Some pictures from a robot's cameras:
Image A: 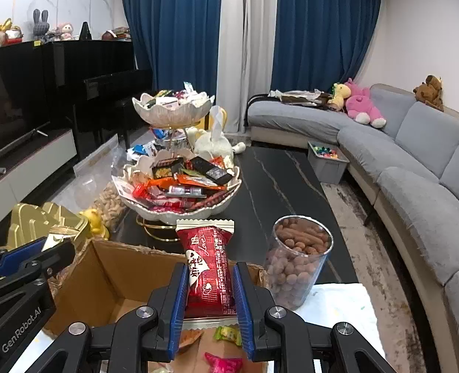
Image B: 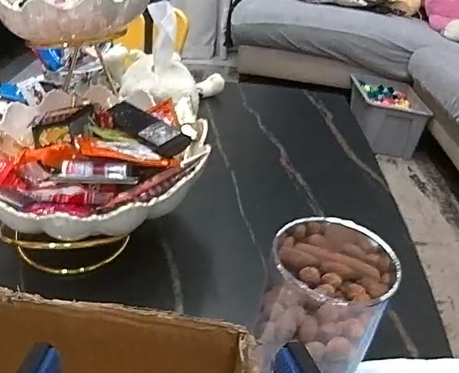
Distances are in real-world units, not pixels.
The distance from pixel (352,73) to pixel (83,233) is 1590 millimeters.
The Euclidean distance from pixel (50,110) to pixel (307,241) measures 379 millimeters.
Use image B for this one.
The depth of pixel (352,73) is 1741 millimeters.
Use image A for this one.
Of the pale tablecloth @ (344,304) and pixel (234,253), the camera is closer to the pale tablecloth @ (344,304).
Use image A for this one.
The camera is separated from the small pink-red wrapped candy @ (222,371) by 221 millimeters.
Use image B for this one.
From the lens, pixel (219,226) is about 542 millimeters away.
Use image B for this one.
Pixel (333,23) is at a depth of 1684 millimeters.
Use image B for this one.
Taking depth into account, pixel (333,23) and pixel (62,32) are 1483 millimeters apart.
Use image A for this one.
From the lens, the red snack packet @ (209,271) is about 106 millimeters away.
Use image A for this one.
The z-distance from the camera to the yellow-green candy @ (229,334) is 284 millimeters.
